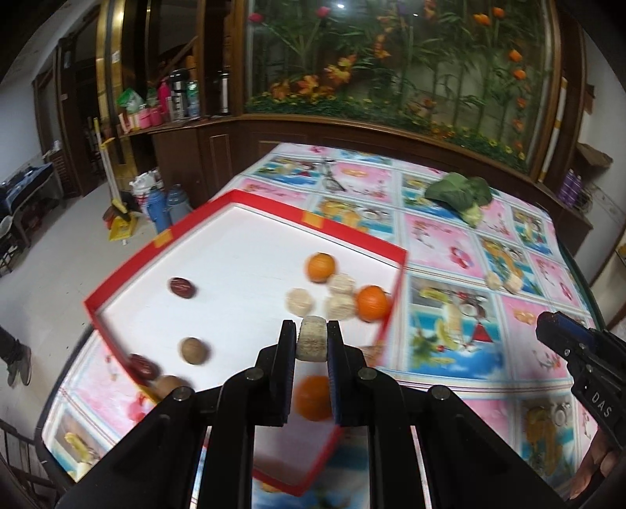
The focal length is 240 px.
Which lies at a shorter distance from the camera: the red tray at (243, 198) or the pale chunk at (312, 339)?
the pale chunk
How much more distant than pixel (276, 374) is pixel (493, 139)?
about 0.825 m
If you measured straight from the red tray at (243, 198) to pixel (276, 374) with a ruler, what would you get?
about 0.294 m
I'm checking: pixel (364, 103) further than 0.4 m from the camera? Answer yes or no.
yes
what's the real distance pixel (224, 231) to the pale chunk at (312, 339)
about 0.224 m
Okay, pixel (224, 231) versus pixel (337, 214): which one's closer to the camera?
pixel (224, 231)
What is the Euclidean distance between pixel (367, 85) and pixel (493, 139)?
about 0.742 m
